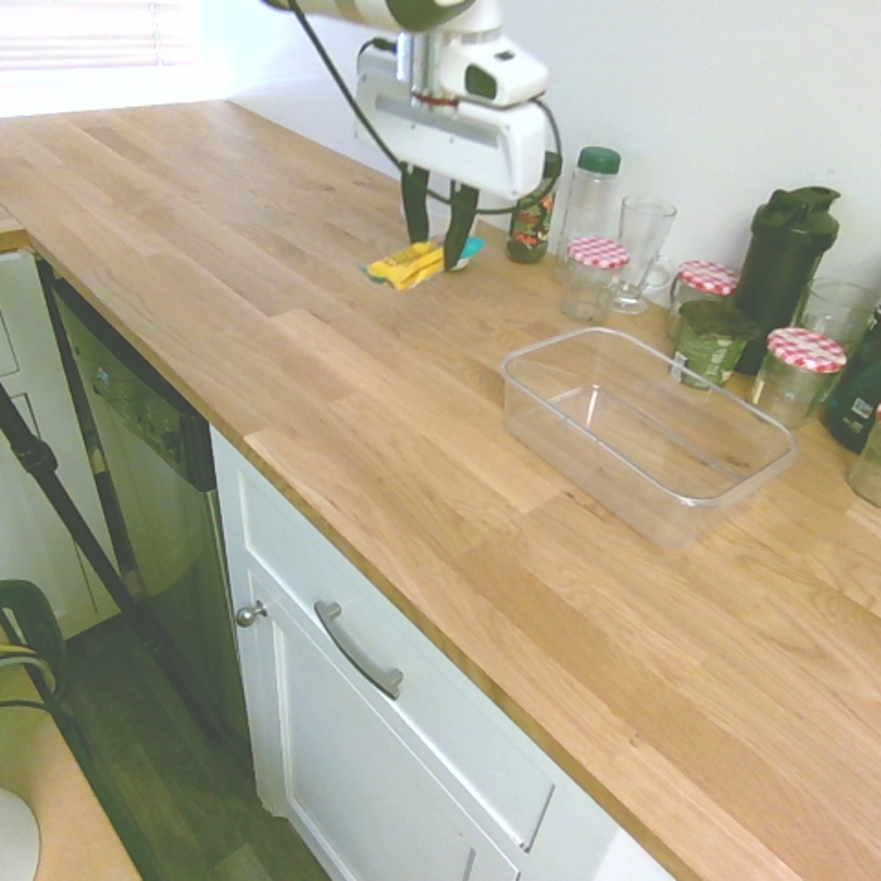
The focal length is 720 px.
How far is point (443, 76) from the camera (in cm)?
58.8
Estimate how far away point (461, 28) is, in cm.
56.7
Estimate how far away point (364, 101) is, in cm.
68.0
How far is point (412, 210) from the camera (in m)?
0.719
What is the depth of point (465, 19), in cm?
56.4
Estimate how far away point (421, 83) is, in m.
0.600
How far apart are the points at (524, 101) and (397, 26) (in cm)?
12.6
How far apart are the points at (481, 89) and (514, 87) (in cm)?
2.8
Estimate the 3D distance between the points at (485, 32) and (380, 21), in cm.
11.0
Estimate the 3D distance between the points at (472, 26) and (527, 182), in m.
0.127
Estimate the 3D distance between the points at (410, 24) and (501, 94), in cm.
9.9
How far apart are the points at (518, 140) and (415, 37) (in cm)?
11.6
